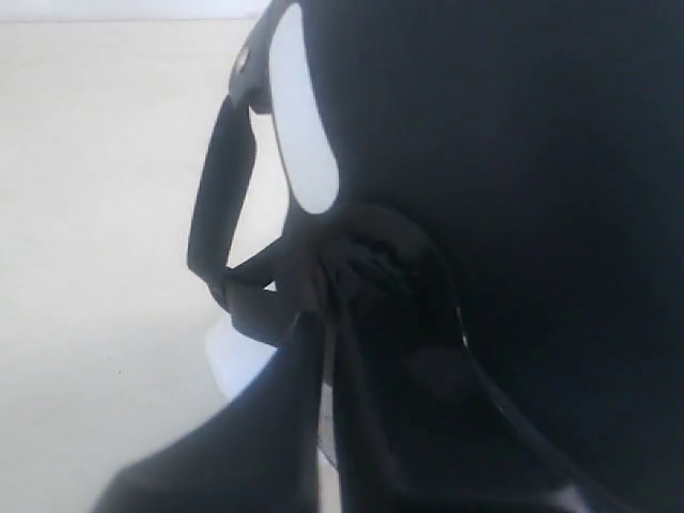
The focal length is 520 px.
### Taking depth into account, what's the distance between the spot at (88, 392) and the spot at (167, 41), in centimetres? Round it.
about 40cm

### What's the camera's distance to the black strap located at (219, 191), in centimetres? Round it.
about 23cm

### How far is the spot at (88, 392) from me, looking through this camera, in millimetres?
about 386mm

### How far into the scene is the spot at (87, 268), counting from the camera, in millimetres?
about 435mm

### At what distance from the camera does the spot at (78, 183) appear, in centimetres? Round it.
about 47cm

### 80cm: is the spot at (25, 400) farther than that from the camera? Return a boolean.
false

